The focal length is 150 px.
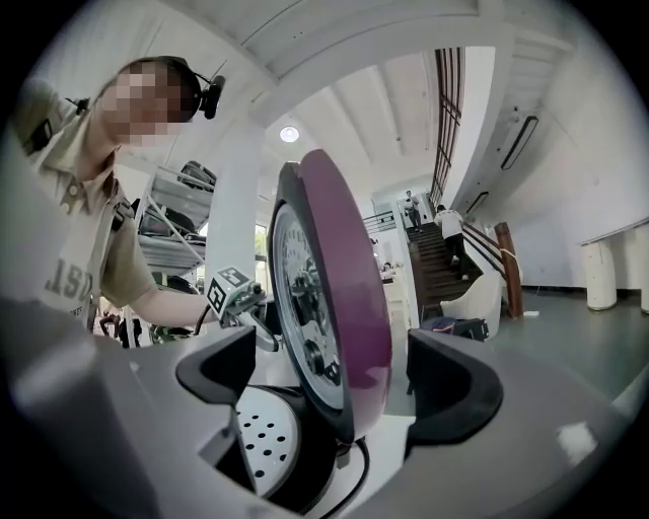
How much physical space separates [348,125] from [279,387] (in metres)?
6.097

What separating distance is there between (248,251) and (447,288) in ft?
9.553

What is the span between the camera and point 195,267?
4.354 ft

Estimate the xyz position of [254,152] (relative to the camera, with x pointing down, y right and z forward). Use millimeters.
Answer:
(-828, -600, 1026)

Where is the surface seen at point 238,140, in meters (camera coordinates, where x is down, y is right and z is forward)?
(-0.886, -0.692, 0.915)

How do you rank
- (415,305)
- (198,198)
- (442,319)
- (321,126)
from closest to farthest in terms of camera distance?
(442,319) → (198,198) → (415,305) → (321,126)

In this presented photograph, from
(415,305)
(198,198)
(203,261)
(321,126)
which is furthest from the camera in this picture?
(321,126)

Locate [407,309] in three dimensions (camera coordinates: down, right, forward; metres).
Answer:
(0.856, 1.227, 2.146)

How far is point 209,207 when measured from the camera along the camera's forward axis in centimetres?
109.3

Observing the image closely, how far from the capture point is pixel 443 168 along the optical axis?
9.730ft

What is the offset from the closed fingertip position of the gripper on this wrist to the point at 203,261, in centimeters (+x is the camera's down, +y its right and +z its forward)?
(-1.3, -78.8, 70.5)

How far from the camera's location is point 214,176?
94.8 centimetres

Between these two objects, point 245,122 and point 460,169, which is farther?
point 460,169

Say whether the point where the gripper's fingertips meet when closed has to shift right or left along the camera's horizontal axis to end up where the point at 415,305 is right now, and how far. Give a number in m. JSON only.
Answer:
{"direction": "right", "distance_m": 1.217}

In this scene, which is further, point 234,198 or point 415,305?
point 415,305

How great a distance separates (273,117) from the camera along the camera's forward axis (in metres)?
1.069

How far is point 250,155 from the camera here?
1.000 m

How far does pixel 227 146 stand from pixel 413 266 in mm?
2473

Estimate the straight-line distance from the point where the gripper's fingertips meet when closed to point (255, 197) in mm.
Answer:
1132

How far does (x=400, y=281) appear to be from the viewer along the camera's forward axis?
2238mm

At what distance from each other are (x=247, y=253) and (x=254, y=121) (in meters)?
1.246

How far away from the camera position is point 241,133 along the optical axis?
938 mm

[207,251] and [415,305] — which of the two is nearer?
[207,251]

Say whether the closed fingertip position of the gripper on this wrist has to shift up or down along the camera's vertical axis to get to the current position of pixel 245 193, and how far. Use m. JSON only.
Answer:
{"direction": "up", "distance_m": 0.477}

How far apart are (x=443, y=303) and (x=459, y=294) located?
6.280ft

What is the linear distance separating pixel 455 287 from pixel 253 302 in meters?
3.032

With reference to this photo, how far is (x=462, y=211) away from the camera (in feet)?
10.957
